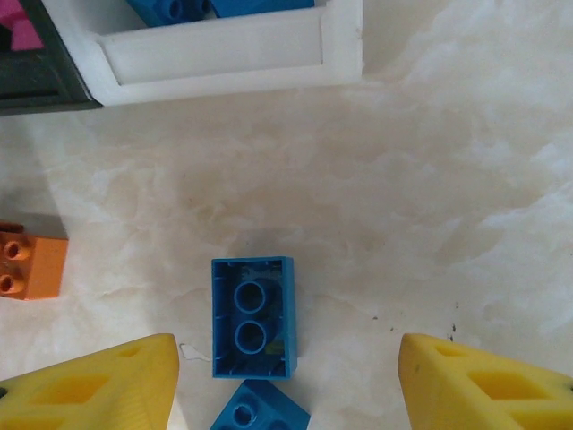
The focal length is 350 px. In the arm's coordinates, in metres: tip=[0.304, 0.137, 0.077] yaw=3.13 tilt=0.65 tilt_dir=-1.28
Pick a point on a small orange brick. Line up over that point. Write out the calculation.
Small orange brick: at (31, 260)
Spot straight below the gripper: (321, 321)
Error right in the image: about -0.138 m
Error up in the image: about 0.027 m
Image right, in the arm's axes = (cos(yaw), sin(yaw)) = (cos(3.13), sin(3.13)) = (-1.000, 0.012)
Image up, in the arm's axes = (-sin(yaw), cos(yaw)) = (-0.012, -1.000)
Move = error right * image right + error up * image up = -0.138 * (-1.000, 0.012) + 0.027 * (-0.012, -1.000) = (0.138, -0.029) m
New position = tip + move = (0.304, 0.137) + (0.138, -0.029) = (0.442, 0.108) m
Distance to move = sqrt(0.138^2 + (-0.029)^2) = 0.141 m
Lined up before moving (within 0.02 m)? 0.141 >= 0.02, so no
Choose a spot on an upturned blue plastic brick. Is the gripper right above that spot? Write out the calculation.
Upturned blue plastic brick: at (252, 315)
Spot straight below the gripper: (321, 321)
Error right in the image: about -0.026 m
Error up in the image: about 0.004 m
Image right, in the arm's axes = (cos(yaw), sin(yaw)) = (cos(3.13), sin(3.13)) = (-1.000, 0.012)
Image up, in the arm's axes = (-sin(yaw), cos(yaw)) = (-0.012, -1.000)
Move = error right * image right + error up * image up = -0.026 * (-1.000, 0.012) + 0.004 * (-0.012, -1.000) = (0.026, -0.004) m
New position = tip + move = (0.304, 0.137) + (0.026, -0.004) = (0.330, 0.133) m
Distance to move = sqrt(0.026^2 + (-0.004)^2) = 0.026 m
Lined up (within 0.02 m)? 0.026 >= 0.02, so no
